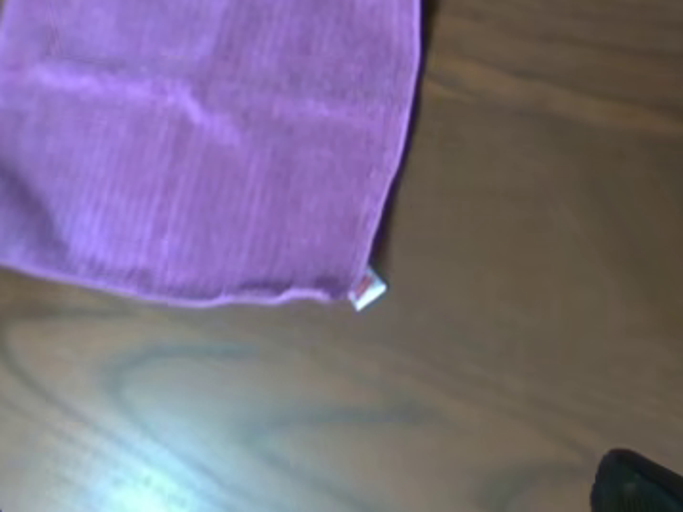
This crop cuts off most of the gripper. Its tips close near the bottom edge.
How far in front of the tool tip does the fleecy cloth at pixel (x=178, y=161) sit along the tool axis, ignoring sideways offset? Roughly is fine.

Around 32 cm forward.

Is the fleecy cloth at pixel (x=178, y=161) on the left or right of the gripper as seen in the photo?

Left, that's it.

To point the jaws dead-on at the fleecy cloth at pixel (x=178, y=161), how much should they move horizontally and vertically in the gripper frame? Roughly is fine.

It's 7 cm left and 3 cm down.

